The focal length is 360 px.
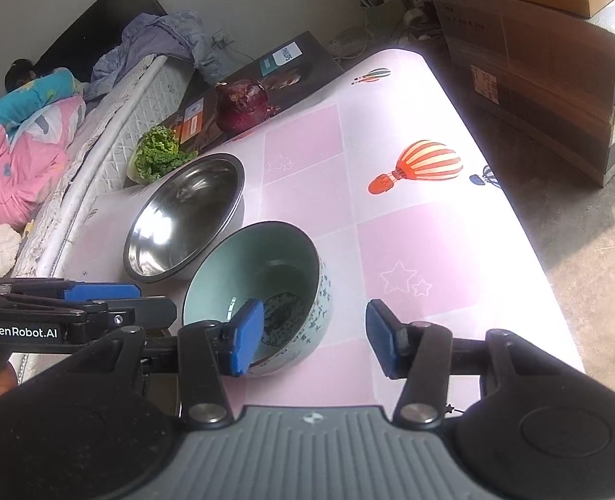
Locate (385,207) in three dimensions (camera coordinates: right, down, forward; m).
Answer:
(0.066, -0.036, 0.298)

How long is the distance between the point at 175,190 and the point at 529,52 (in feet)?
2.503

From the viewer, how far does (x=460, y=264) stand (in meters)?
0.241

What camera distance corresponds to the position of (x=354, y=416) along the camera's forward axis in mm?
58

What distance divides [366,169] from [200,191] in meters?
0.200

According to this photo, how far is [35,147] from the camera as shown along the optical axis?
32.48 inches

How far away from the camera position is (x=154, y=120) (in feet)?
3.826

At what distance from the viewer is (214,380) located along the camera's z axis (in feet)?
0.226

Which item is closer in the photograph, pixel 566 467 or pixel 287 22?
pixel 566 467

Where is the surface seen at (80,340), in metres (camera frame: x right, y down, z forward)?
(-0.117, 0.049, 0.156)

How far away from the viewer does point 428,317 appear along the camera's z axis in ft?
0.755

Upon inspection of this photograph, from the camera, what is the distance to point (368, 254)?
0.921 ft

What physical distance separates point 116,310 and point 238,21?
5.879 ft

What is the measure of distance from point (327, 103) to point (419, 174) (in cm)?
18.9

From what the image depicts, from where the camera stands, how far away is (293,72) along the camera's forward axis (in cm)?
66.1

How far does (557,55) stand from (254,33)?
4.905ft

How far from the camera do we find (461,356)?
0.086 m

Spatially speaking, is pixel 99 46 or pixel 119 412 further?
pixel 99 46

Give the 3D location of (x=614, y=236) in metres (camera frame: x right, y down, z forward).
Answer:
(0.679, -0.015, 0.583)

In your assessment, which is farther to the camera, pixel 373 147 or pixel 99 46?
pixel 99 46

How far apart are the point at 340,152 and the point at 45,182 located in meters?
0.868

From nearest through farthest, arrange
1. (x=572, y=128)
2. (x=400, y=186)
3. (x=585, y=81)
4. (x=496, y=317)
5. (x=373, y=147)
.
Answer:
(x=496, y=317), (x=400, y=186), (x=373, y=147), (x=585, y=81), (x=572, y=128)

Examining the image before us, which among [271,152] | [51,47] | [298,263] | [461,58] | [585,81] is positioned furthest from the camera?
[51,47]
